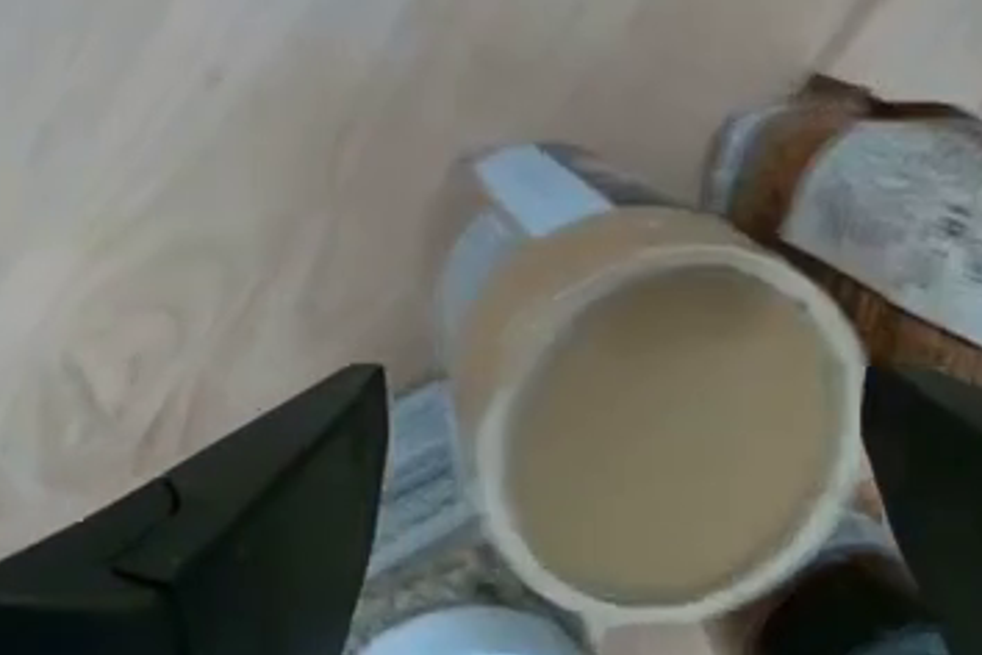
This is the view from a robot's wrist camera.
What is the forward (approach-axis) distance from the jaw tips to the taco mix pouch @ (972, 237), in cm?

4.3 centimeters

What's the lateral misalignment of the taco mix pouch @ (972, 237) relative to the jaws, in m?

0.062 meters right

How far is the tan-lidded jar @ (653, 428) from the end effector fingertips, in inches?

0.4 inches

